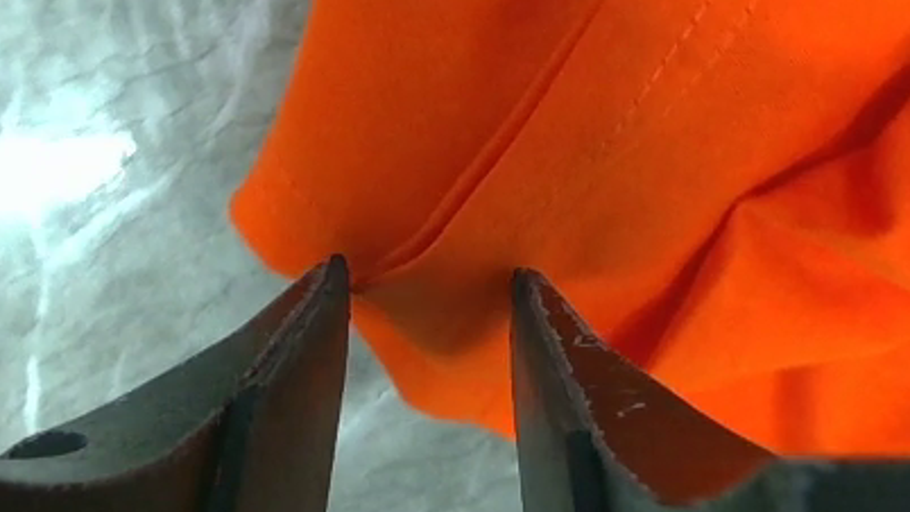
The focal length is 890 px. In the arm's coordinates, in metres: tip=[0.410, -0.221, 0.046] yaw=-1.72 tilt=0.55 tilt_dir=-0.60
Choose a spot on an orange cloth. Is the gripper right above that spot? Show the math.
Orange cloth: pixel (820, 96)
Where the gripper would land: (422, 272)
Offset right in the picture: about 0.066 m
Offset up in the picture: about 0.030 m
Picture right, in the arm's axes = (cos(yaw), sin(yaw)) = (cos(-1.72), sin(-1.72)) = (-0.149, -0.989)
Picture up, in the arm's axes = (-sin(yaw), cos(yaw)) = (0.989, -0.149)
Move = offset right * picture right + offset up * picture up = 0.066 * (-0.149, -0.989) + 0.030 * (0.989, -0.149) = (0.020, -0.070) m
New position = tip + move = (0.410, -0.221) + (0.020, -0.070) = (0.430, -0.291) m
Distance to move = sqrt(0.020^2 + (-0.070)^2) = 0.073 m
Lined up (within 0.02 m)? 0.073 >= 0.02, so no
